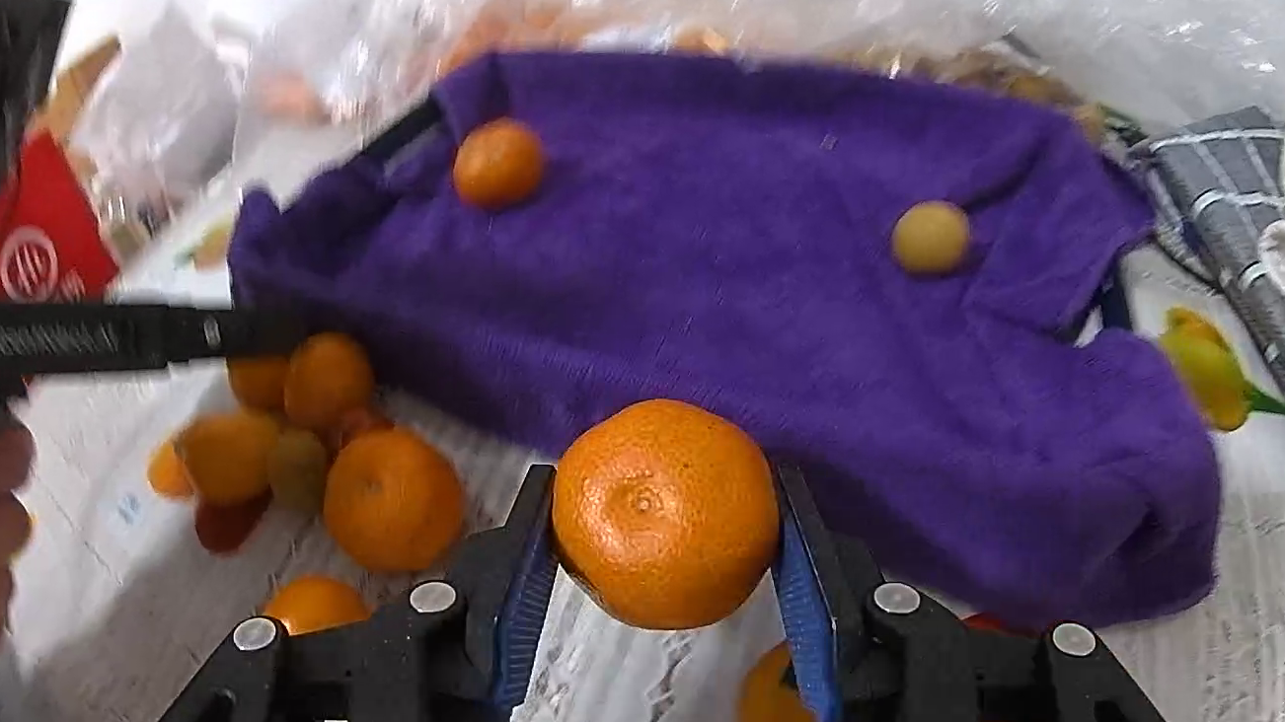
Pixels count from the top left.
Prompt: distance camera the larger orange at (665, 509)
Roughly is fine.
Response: approx. 4 in

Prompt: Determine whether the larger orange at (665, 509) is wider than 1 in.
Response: yep

